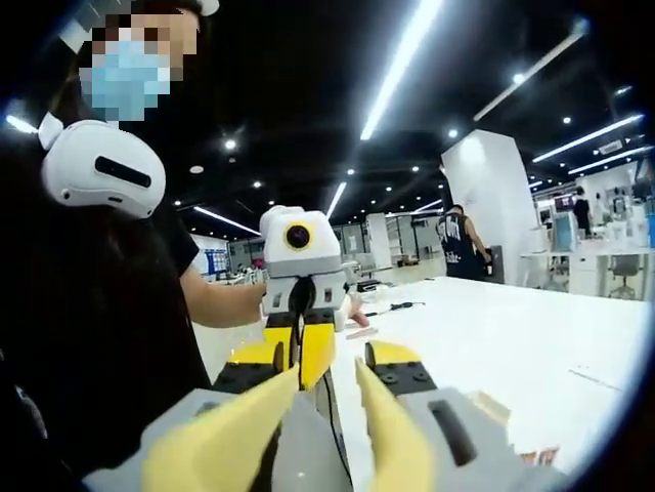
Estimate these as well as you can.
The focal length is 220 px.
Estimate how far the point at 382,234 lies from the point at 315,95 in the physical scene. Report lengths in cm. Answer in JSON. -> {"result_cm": 389}
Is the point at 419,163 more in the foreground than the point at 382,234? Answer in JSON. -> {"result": true}
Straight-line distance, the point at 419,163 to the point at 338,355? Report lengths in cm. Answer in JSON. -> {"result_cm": 372}
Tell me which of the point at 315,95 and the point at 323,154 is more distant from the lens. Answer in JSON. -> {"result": "point at 323,154"}
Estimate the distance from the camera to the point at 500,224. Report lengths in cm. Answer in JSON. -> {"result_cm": 214}
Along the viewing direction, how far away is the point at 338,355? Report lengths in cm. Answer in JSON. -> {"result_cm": 74}
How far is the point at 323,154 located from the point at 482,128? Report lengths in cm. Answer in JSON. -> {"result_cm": 259}
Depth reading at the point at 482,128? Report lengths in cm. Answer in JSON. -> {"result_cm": 219}
